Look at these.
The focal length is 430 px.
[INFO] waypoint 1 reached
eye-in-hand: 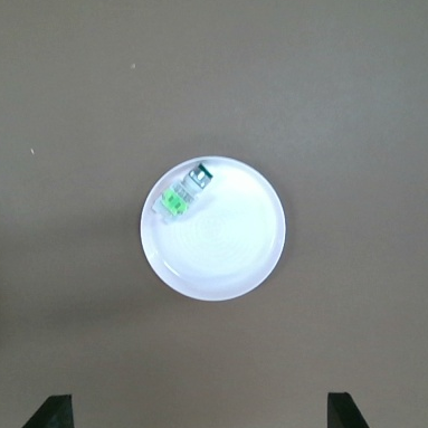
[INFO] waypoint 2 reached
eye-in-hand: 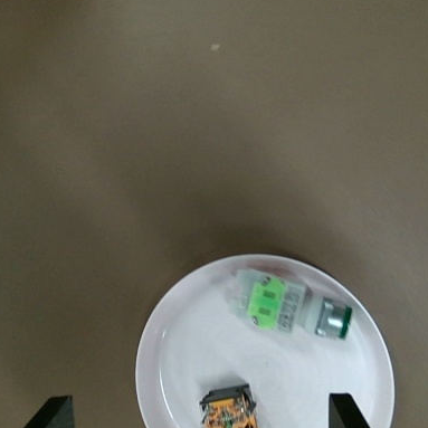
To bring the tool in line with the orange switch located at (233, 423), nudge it right.
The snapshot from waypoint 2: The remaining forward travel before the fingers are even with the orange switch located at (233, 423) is 12.9 cm.
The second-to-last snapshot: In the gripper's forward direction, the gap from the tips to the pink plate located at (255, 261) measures 40.9 cm.
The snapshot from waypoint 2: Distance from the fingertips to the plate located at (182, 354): 17.2 cm.
